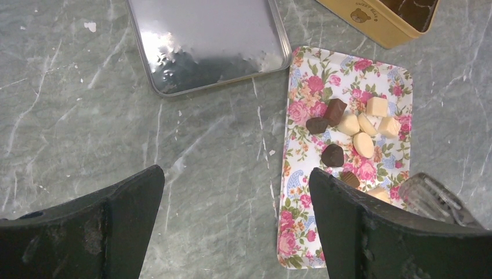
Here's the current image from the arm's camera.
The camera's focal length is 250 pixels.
With the camera at the origin and axes x right, y down, z forward, what are the coordinates of the silver lid in cm? (-4.5, -12.6, 31.4)
